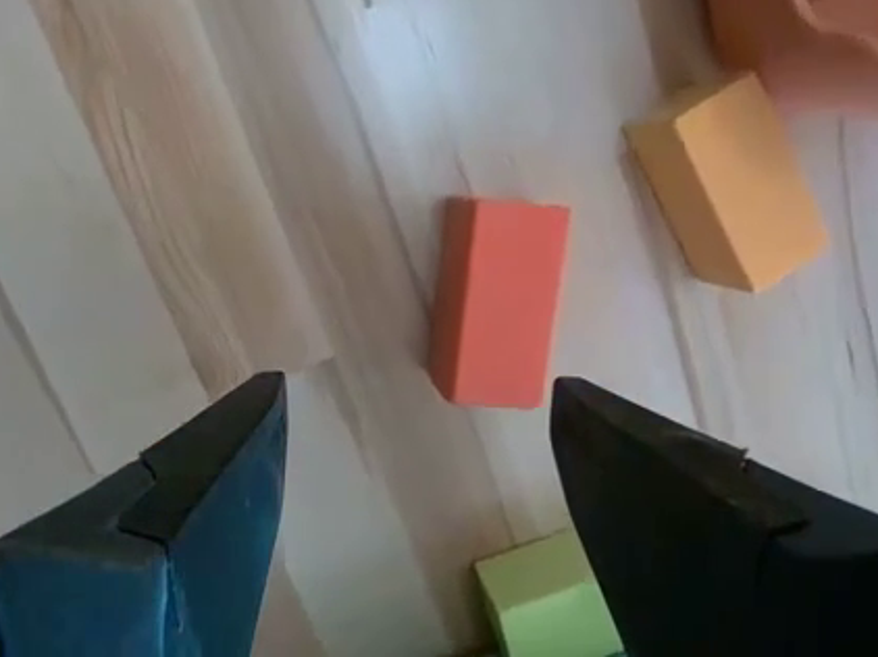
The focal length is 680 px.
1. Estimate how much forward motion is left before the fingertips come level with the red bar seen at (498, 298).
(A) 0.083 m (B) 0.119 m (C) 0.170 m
A
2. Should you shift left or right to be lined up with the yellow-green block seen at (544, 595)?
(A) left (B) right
B
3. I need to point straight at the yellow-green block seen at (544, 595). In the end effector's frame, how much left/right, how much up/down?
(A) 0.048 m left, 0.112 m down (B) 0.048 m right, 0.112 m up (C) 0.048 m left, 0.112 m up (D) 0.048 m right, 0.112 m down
D
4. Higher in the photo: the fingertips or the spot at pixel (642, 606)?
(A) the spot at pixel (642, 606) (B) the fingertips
B
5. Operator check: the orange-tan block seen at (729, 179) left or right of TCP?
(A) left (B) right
B
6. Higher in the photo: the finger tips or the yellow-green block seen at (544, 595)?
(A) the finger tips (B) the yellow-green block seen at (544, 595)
A
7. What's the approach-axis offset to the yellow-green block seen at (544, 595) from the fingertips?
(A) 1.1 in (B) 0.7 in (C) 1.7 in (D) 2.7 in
D
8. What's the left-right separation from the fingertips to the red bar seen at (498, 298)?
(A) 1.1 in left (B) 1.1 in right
B
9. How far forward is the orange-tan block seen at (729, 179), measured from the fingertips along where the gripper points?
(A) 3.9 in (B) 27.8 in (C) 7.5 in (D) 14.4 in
A
